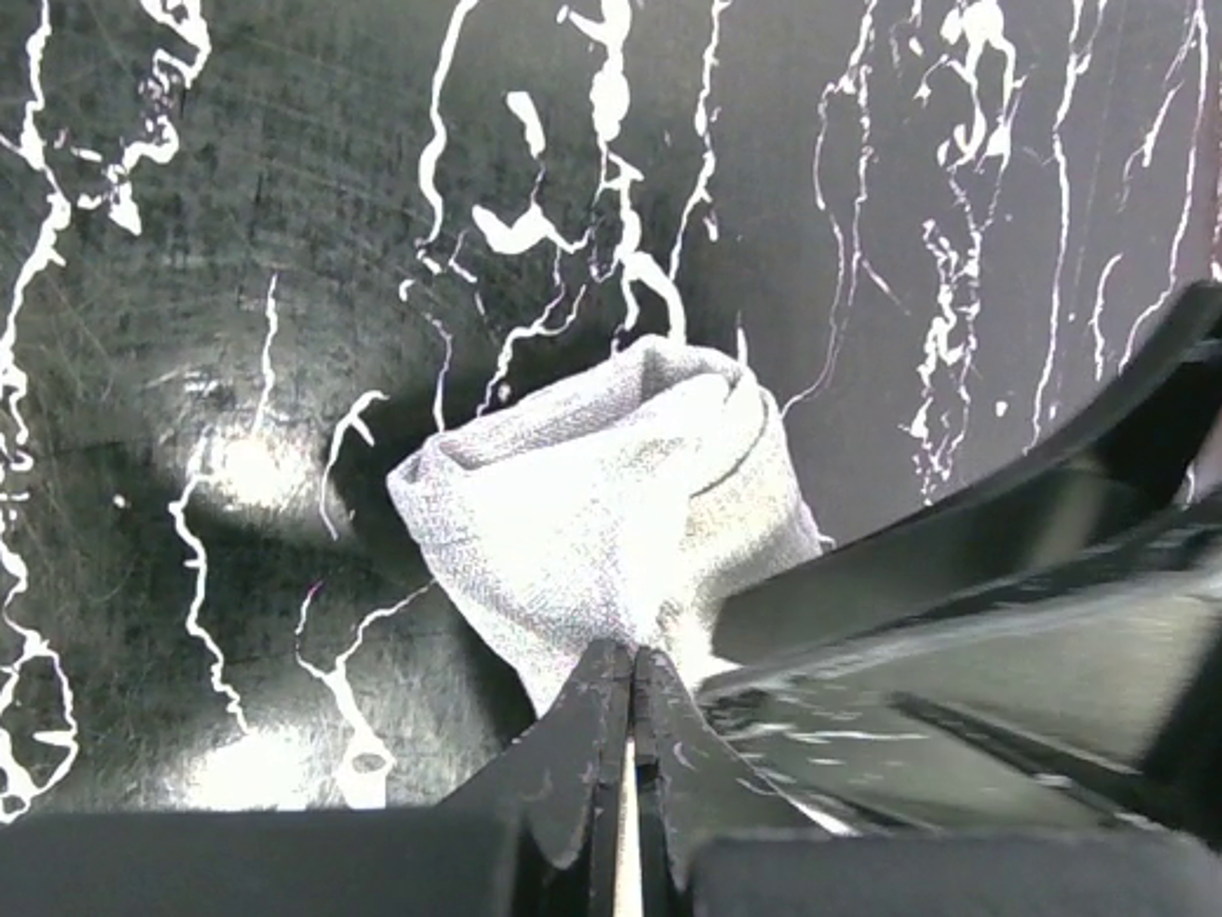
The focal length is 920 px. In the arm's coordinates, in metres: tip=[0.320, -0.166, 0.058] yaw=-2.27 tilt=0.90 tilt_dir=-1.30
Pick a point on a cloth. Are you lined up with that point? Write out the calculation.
Cloth: pixel (602, 506)
Where the gripper would land if it went straight down: (501, 609)
Offset right in the picture ≈ -0.005 m (as if seen from straight overhead; perspective puts the point's pixel right of the landing spot)
Offset up in the picture ≈ 0.026 m
Picture right, in the arm's axes = (cos(yaw), sin(yaw)) = (cos(-2.27), sin(-2.27)) = (-0.644, -0.765)
Picture up, in the arm's axes = (-sin(yaw), cos(yaw)) = (0.765, -0.644)
Move = offset right · picture right + offset up · picture up = -0.005 · (-0.644, -0.765) + 0.026 · (0.765, -0.644) = (0.023, -0.013) m
New position = tip + move = (0.320, -0.166) + (0.023, -0.013) = (0.343, -0.179) m
Distance to move = √(0.023² + (-0.013)²) = 0.026 m
Lined up (within 0.02 m)? 0.026 ≥ 0.02, so no
